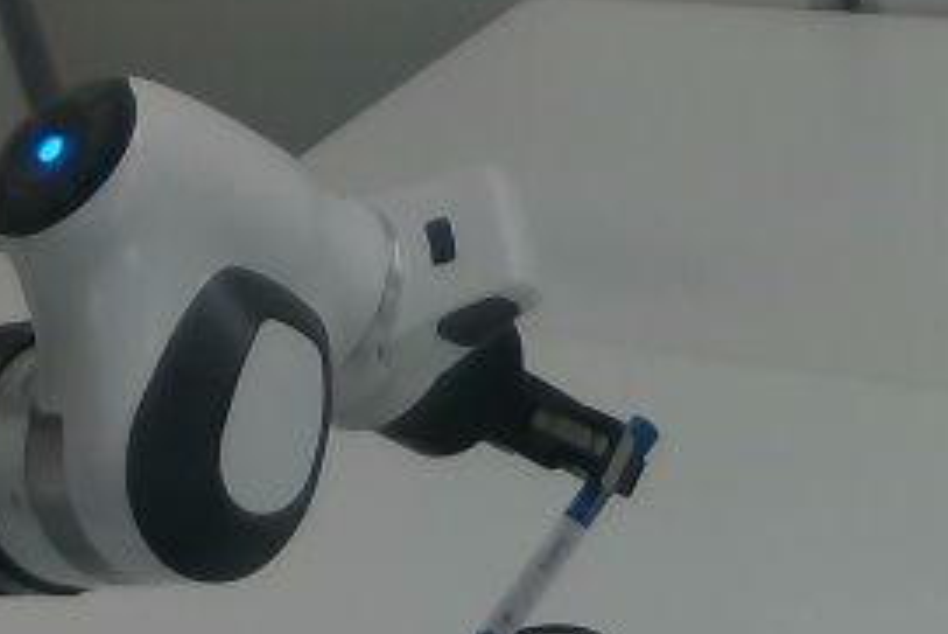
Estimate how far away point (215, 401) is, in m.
0.746
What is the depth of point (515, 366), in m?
0.920
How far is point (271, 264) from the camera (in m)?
0.787
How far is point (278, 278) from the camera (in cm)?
79.1
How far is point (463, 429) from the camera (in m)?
0.911
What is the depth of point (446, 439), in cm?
91.4
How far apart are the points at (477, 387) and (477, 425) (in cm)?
2.0
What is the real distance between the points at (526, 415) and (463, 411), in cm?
3.5
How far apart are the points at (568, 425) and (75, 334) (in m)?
0.248
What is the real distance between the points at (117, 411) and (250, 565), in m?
0.078
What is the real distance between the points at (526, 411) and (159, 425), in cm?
21.6
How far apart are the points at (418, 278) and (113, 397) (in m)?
0.146
